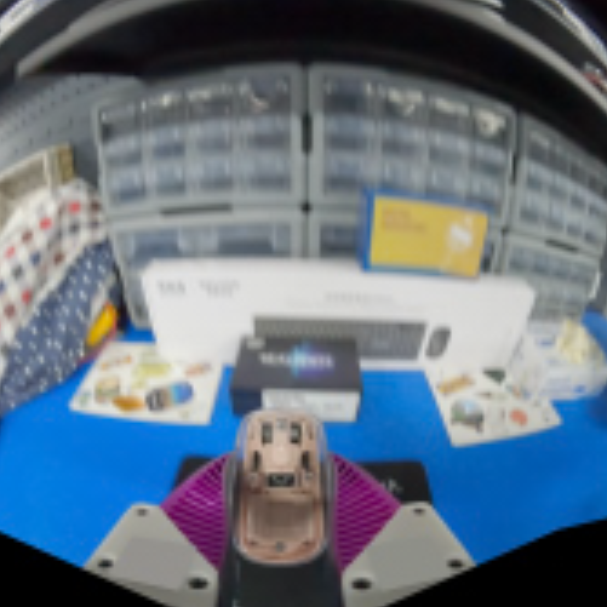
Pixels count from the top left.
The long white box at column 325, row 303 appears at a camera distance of 38.4 centimetres.
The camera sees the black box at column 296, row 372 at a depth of 35.0 centimetres.
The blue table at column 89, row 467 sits 26.4 centimetres from the camera.
